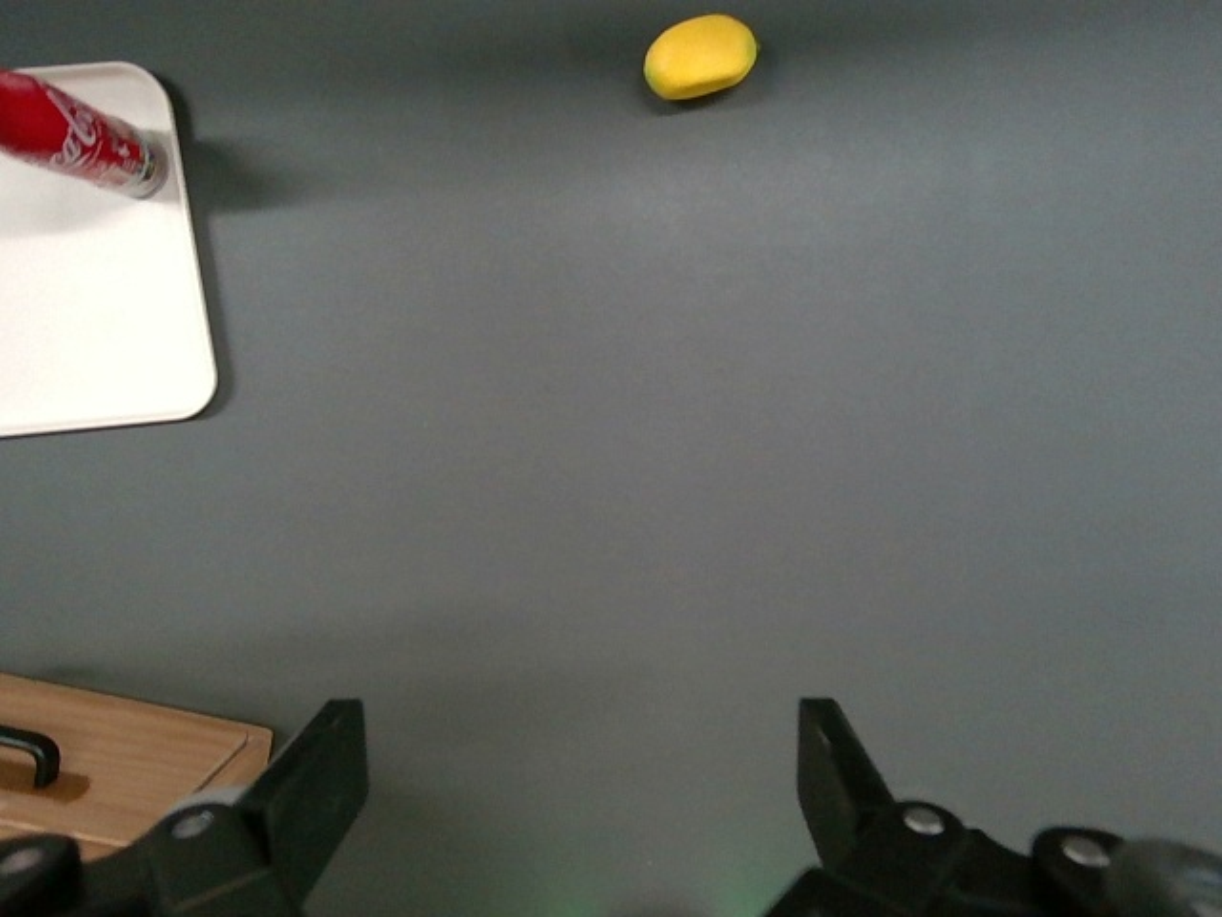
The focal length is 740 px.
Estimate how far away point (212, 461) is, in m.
0.594
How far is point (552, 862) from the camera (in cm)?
65.7
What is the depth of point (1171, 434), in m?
0.628
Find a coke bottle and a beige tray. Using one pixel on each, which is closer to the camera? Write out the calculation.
Coke bottle: at (77, 140), depth ≈ 46.6 cm
Beige tray: at (96, 325), depth ≈ 57.4 cm
Compare the depths: 46.6 < 57.4
Answer: coke bottle
